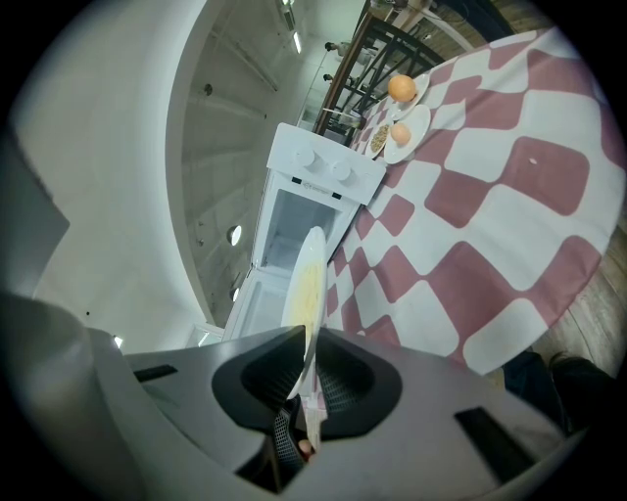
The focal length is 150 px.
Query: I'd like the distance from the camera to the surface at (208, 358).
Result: The camera is 0.049 m from the surface at (208, 358).
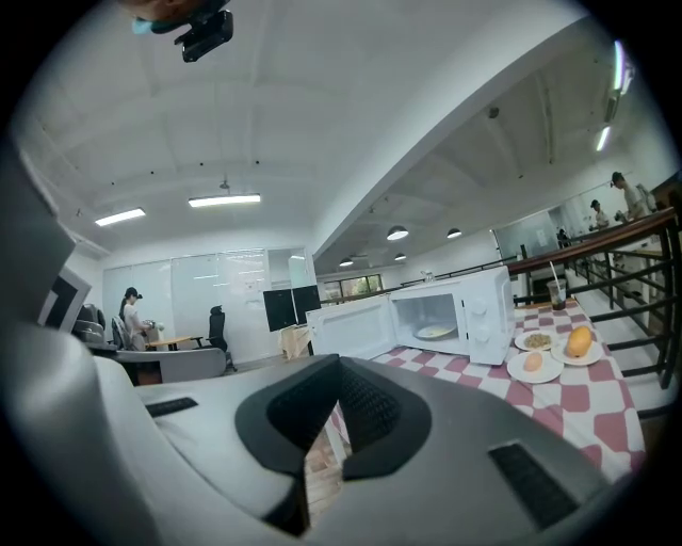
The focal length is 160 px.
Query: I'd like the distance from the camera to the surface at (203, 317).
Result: The camera is 2.574 m from the surface at (203, 317).
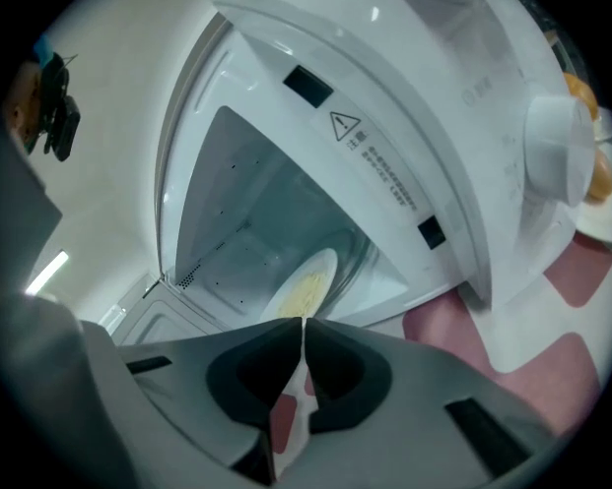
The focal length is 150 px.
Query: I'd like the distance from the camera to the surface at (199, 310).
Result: The camera is 0.212 m from the surface at (199, 310).
